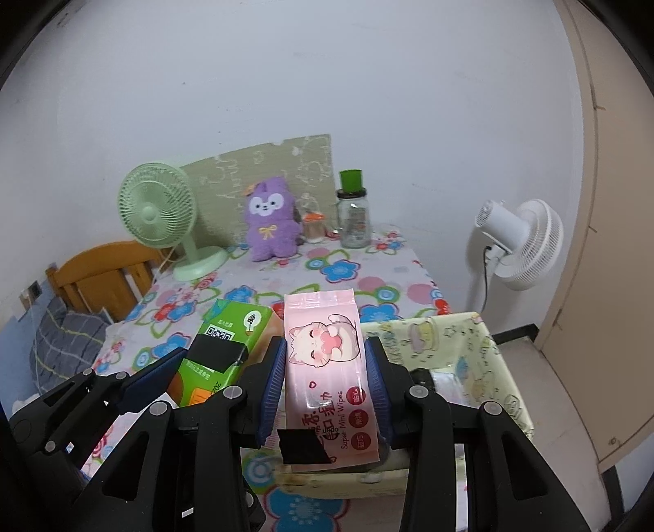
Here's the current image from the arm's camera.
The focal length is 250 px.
delta depth the point at column 505, row 224 vs the point at column 192, row 424? (in millimeters) No need to be exact. Digits only.
=> 483
The point at column 289, row 330 — depth? (in millimeters) No need to be exact. Digits only.
=> 126
Of the point at column 536, row 252 and the point at column 327, row 458, which sits deeper in the scene?
=> point at column 536, row 252
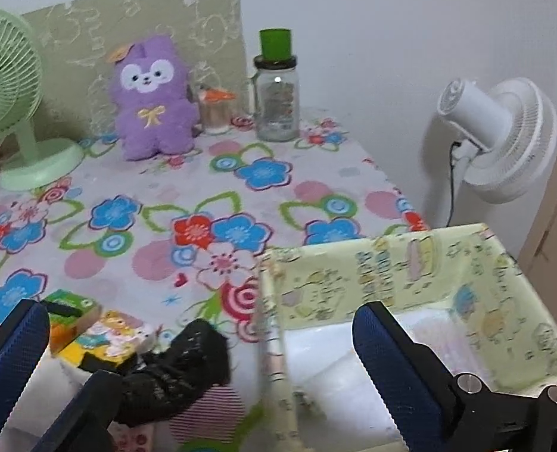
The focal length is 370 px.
delta depth the point at column 59, row 30 vs the point at column 151, row 364? (in millimeters) No need to be exact. Digits only.
=> 263
The point at column 398, row 249 — depth? (in millimeters) No need to be exact. Digits only.
=> 272
Of the point at column 391, row 227 and the point at column 201, row 10, which sits deeper in the scene?
=> point at column 201, row 10
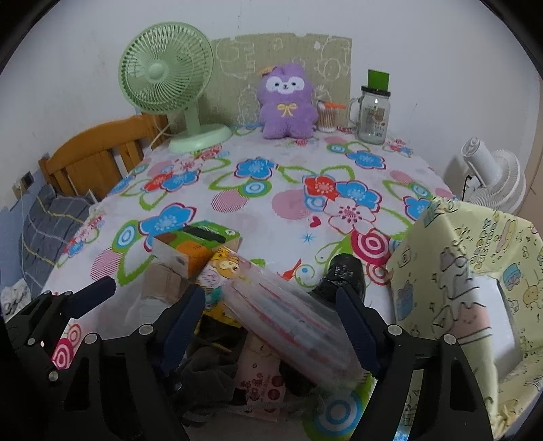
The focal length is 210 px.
delta depth the point at column 401, row 249 vs the point at column 315, row 327? (in millimeters) No need to be exact. Digits only.
=> 43
The point at column 272, row 376 — depth? (in millimeters) No need to be exact. Digits only.
=> 123
Of the point at column 187, row 274 and the point at column 313, row 87, which sits deeper in the scene?
=> point at column 313, row 87
